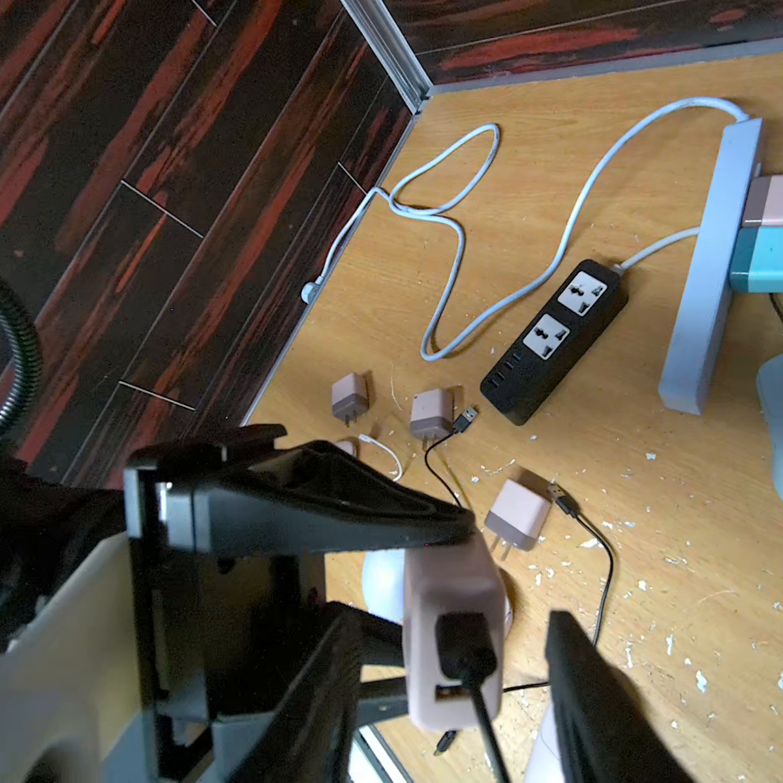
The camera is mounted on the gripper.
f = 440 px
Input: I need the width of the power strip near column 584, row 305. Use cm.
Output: 5.5 cm
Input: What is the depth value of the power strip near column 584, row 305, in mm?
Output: 402 mm
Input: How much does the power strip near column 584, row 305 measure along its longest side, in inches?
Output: 6.2 in
